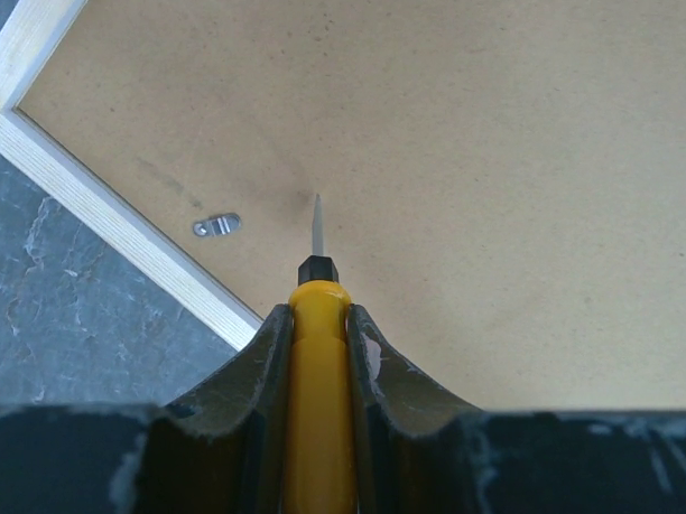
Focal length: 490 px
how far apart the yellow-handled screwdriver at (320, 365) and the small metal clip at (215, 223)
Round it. I'd say 12 cm.
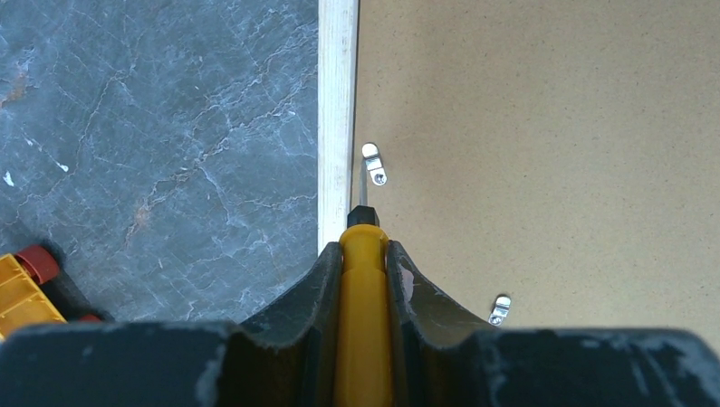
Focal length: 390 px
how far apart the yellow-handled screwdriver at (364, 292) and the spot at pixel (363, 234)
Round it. I'd say 4 cm.
